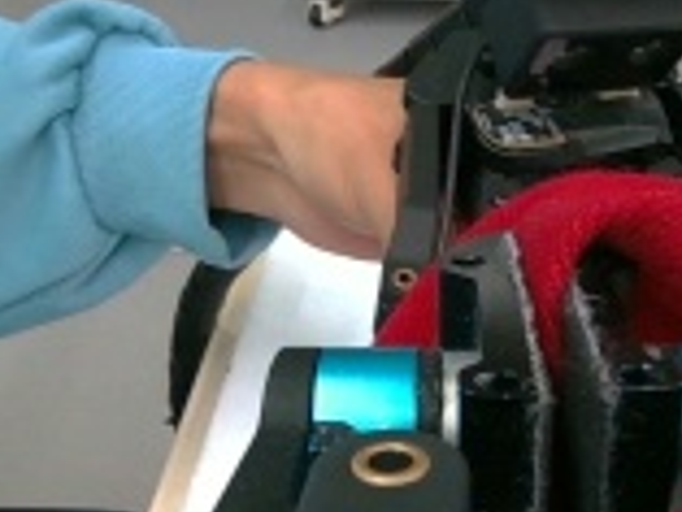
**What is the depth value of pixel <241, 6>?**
216.9 centimeters

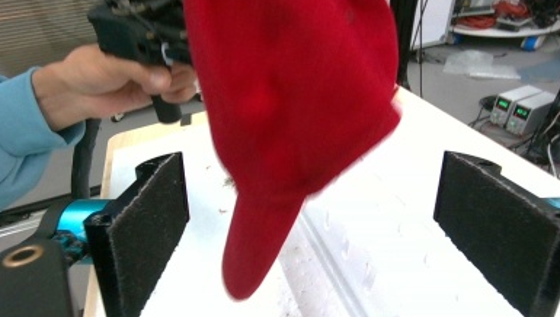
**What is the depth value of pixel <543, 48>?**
240.0 centimeters

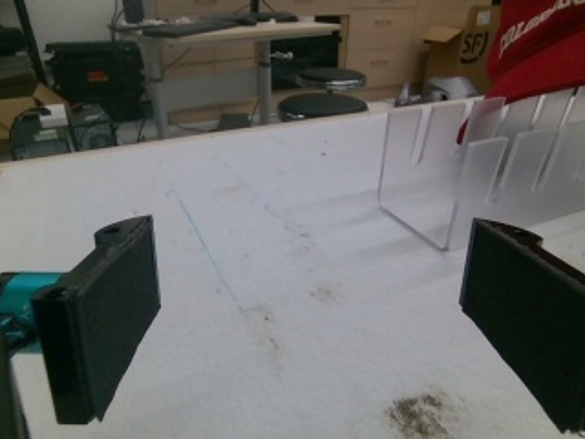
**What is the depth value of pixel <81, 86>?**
237.0 centimeters

